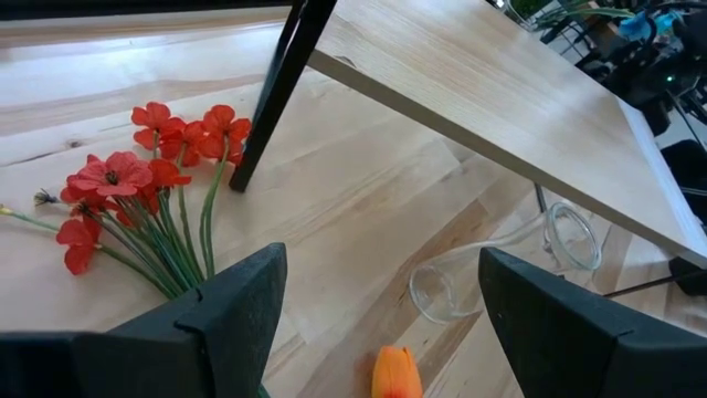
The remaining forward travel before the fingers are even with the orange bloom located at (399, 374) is four inches.
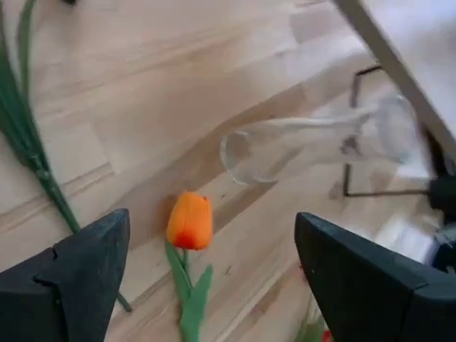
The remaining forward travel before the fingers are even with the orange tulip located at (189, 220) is four inches.
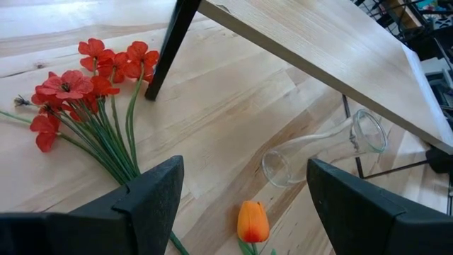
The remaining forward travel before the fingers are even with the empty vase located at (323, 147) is seven inches.
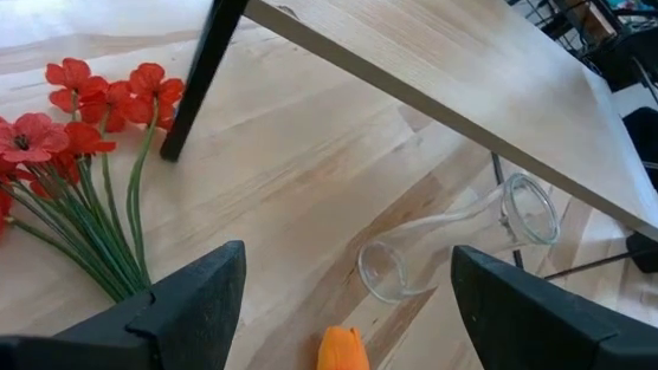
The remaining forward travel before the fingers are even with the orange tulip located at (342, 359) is four inches.
